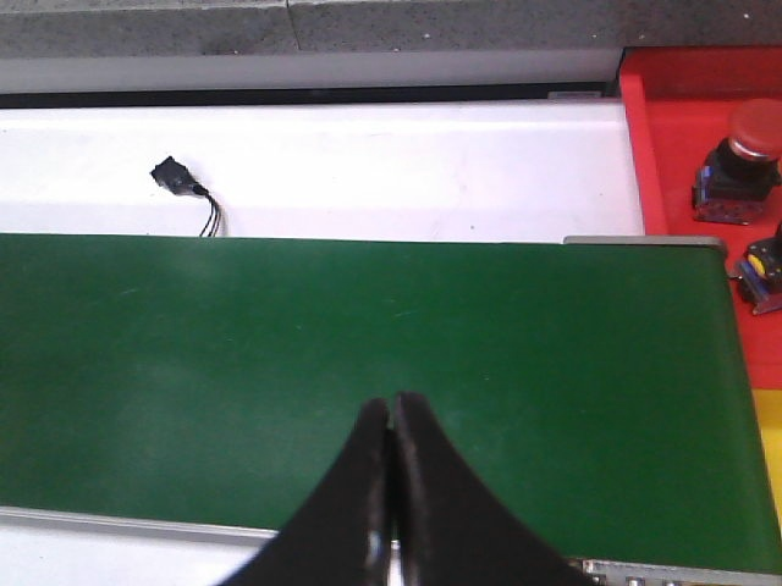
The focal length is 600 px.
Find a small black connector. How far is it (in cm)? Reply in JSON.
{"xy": [172, 176], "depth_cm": 42.7}
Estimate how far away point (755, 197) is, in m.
0.344
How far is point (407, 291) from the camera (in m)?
0.296
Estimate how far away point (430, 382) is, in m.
0.272
